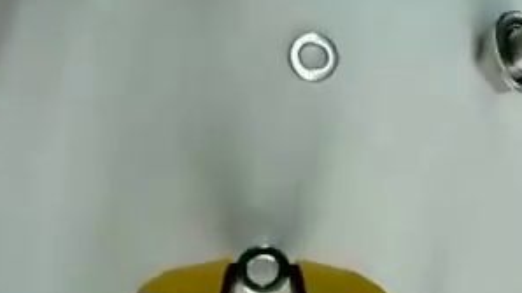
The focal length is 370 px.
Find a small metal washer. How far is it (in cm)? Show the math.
Pixel: (312, 41)
Opposite edges: (302, 35), (323, 77)
Apparent size = √((323 - 302)² + (77 - 35)²) = 47 px
Real size ≈ 1.9 cm
Depth = focal length · real size / apparent size = 370 · 1.9 / 47 = 15.0 cm
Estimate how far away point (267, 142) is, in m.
0.14
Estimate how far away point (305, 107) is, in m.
0.14
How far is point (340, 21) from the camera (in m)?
0.14
